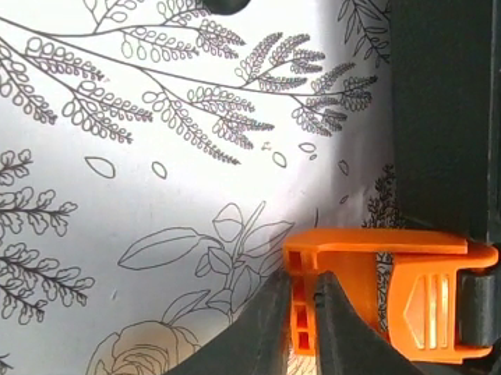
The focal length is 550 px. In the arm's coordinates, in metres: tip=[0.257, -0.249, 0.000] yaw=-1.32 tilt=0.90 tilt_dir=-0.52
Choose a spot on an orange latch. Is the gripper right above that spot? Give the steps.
Orange latch: at (427, 258)
Where the gripper would land: (286, 278)
Offset right in the picture ≈ 0.016 m
Offset up in the picture ≈ 0.013 m
Picture right, in the arm's axes = (cos(yaw), sin(yaw)) = (cos(-1.32), sin(-1.32)) = (0.248, -0.969)
Picture up, in the arm's axes = (-sin(yaw), cos(yaw)) = (0.969, 0.248)
Move = offset right · picture right + offset up · picture up = 0.016 · (0.248, -0.969) + 0.013 · (0.969, 0.248) = (0.017, -0.012) m
New position = tip + move = (0.257, -0.249) + (0.017, -0.012) = (0.274, -0.261) m
Distance to move = √(0.017² + (-0.012)²) = 0.021 m
Lined up (within 0.02 m)? 0.021 ≥ 0.02, so no
